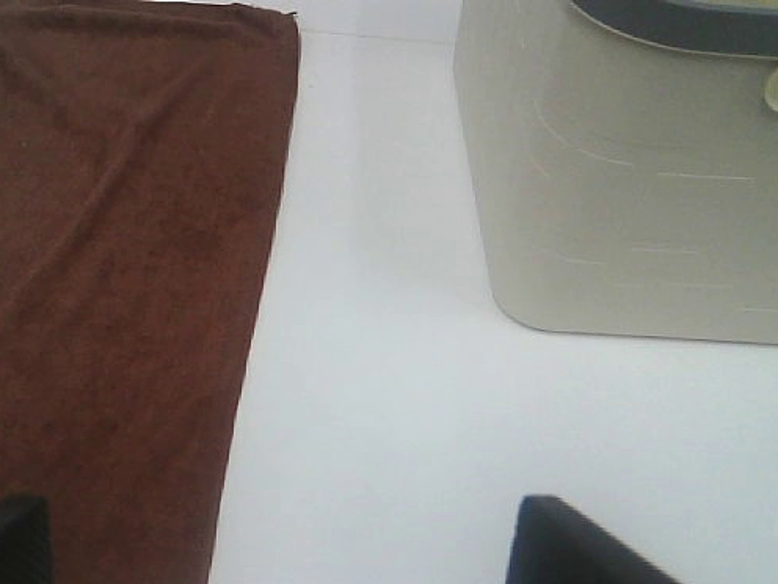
The beige bin near (x=623, y=129) within 0.2 m of the fingers' ends? True or false? False
